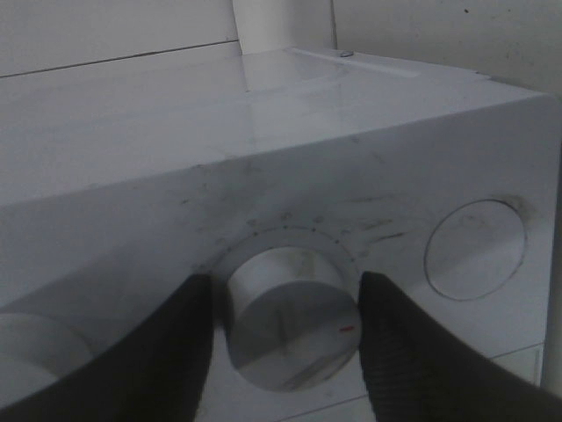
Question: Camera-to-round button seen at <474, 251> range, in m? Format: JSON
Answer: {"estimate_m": 0.139}

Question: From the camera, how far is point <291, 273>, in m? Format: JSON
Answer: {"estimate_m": 0.112}

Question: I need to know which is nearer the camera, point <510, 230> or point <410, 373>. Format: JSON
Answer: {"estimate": "point <410, 373>"}

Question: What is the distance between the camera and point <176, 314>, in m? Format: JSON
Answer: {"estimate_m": 0.093}

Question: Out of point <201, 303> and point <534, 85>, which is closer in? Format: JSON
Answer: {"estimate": "point <201, 303>"}

